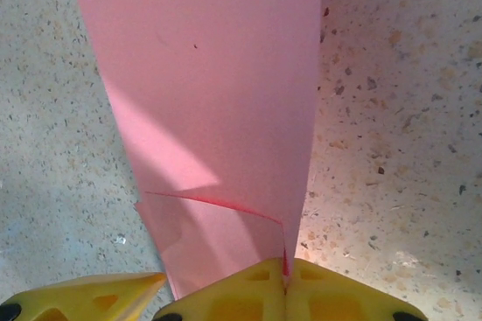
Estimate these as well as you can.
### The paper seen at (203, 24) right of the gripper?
No

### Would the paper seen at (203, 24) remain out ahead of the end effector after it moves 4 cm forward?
Yes

